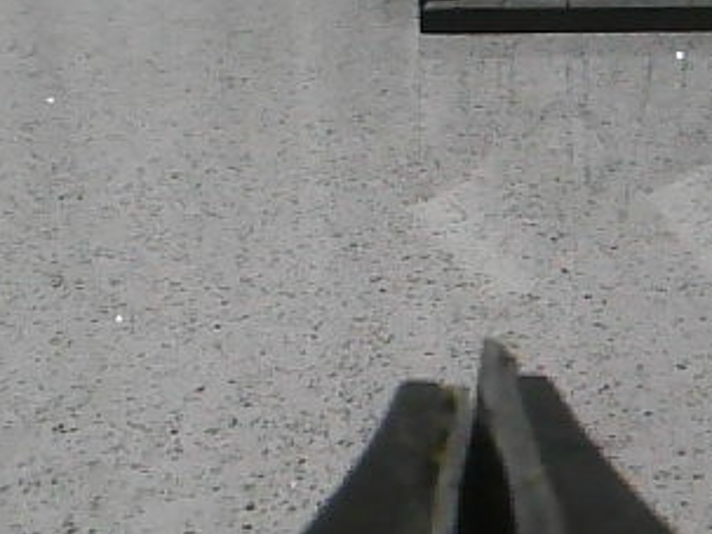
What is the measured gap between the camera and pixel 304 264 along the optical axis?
0.413 meters

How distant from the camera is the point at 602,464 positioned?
9.3cm

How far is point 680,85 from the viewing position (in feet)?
1.779

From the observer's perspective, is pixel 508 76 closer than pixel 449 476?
No

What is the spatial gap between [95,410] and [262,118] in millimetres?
204

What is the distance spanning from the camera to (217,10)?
25.45 inches

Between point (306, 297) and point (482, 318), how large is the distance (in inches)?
2.38

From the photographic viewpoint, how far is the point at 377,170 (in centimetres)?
47.4

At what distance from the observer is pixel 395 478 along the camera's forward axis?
0.091m

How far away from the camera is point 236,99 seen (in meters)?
0.538

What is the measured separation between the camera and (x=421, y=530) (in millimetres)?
83

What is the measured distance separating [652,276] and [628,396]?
0.068m

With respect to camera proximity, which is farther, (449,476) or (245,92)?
(245,92)

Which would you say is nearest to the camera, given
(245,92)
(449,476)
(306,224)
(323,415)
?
(449,476)

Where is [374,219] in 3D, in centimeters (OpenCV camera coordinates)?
(0.7, -1.8, 43.8)

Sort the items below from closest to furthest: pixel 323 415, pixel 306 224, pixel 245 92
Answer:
pixel 323 415 → pixel 306 224 → pixel 245 92

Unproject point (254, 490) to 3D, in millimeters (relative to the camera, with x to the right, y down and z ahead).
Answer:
(-26, 59, 318)

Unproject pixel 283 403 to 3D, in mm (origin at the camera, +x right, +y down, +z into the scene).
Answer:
(-21, 40, 348)

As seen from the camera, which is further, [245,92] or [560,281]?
[245,92]

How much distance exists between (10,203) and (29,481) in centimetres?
16.3

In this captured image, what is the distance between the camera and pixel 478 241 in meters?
0.422

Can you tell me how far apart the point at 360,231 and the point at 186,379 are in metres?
0.101

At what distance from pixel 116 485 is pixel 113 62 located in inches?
12.14
